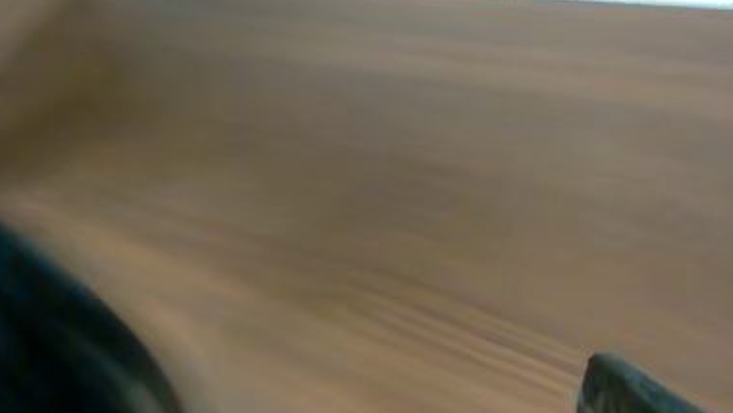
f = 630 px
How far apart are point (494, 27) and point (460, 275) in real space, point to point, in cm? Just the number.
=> 30.2
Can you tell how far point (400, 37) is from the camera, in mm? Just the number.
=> 697
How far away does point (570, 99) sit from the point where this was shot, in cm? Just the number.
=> 58.0
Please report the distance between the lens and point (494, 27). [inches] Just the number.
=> 26.2
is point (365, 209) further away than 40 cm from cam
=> Yes
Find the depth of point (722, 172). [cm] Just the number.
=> 49.6
